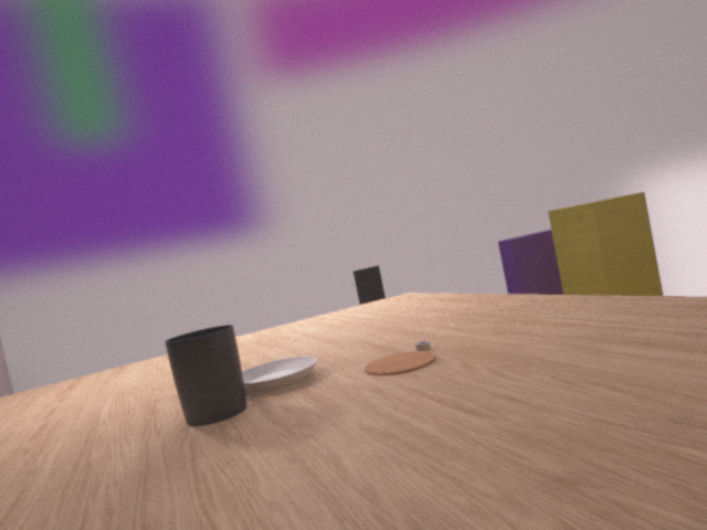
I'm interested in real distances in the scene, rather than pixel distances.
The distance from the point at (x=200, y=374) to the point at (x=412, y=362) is 10.0in.
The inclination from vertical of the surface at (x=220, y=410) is 5 deg.
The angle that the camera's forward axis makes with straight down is 88 deg.
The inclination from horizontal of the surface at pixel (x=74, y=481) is 0 deg.
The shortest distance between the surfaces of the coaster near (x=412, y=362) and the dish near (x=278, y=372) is 2.8in.
